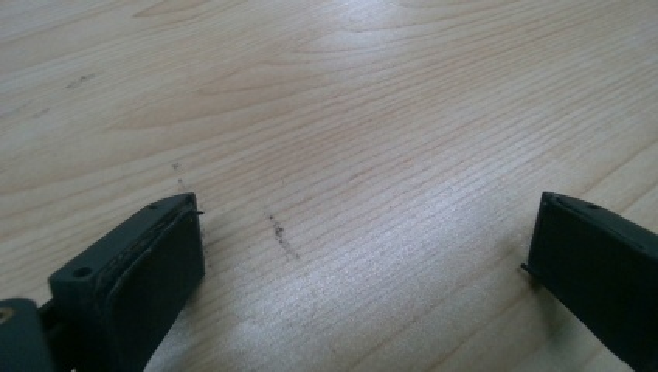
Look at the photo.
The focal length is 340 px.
- Let me check the distance from the surface at [452, 233] to the surface at [562, 230]. I need it in inches.
- 1.2 inches
- For this image, determine the depth of the surface at [562, 230]. I need it in inches.
- 2.9 inches
- Depth comparison between the surface at [632, 202] and the surface at [126, 53]: which is farther?
- the surface at [126, 53]
- What is the Euclidean distance between the surface at [502, 264] and the surface at [632, 202]? I need it in inches.
- 1.9 inches
- Now find how far the surface at [578, 157] is from the surface at [126, 53]. I need it in inches.
- 6.7 inches
- Compare the surface at [114, 45] with the surface at [578, 157]: which one is closer to the camera?
- the surface at [578, 157]
- Say the depth of the surface at [452, 233]. I need it in inches.
- 3.9 inches
- Need depth of the surface at [502, 264] from the camera. I need it in inches.
- 3.8 inches
